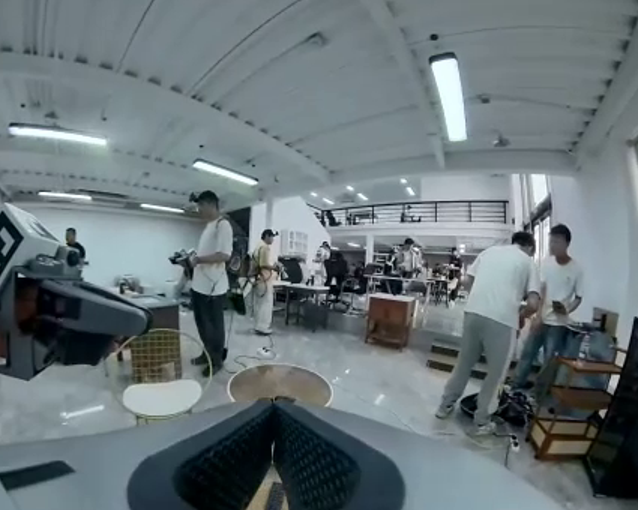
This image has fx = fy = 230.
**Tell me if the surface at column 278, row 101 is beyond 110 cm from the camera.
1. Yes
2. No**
1

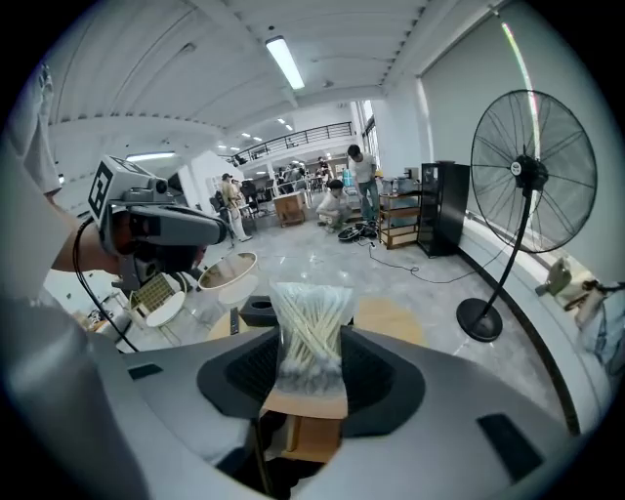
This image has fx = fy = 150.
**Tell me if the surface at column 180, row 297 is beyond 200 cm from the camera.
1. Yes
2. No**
2

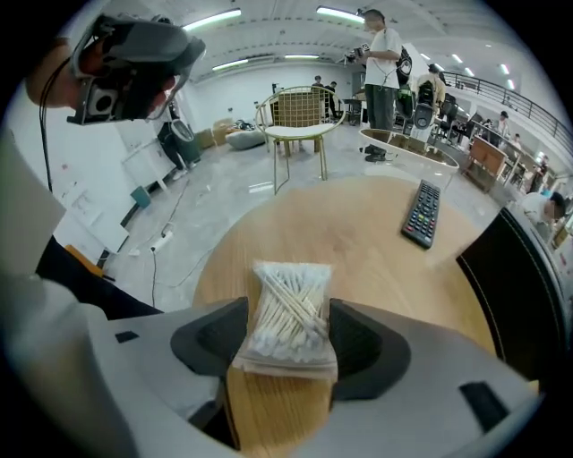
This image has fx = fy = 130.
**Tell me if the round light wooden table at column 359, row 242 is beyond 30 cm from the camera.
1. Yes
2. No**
2

